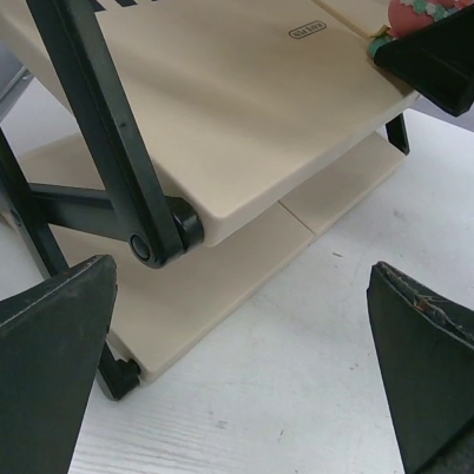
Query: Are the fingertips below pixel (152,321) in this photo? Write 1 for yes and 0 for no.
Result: 0
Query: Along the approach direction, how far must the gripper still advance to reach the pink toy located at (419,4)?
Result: 21.9 cm
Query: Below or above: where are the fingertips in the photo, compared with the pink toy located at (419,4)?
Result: below
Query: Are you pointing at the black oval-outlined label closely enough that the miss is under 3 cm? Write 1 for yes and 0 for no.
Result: 0
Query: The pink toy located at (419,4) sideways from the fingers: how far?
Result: 10.9 cm right
